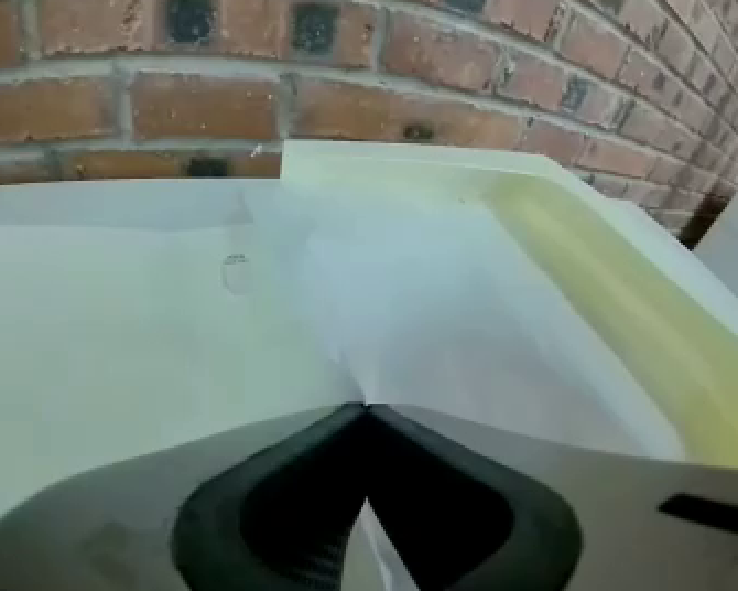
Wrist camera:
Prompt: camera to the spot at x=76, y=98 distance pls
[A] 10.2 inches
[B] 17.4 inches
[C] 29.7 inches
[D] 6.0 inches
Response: D

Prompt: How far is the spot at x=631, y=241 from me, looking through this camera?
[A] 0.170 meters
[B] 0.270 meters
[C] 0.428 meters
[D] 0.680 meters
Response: A

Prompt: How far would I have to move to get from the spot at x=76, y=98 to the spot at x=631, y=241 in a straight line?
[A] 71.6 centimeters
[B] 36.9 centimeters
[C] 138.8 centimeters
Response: B

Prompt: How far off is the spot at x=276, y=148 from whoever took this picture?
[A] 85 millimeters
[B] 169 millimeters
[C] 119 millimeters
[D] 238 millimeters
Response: D

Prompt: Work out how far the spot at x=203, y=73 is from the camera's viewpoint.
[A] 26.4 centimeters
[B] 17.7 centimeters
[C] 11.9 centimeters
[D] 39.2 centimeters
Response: B

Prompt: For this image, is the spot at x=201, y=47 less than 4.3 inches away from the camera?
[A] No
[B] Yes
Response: A

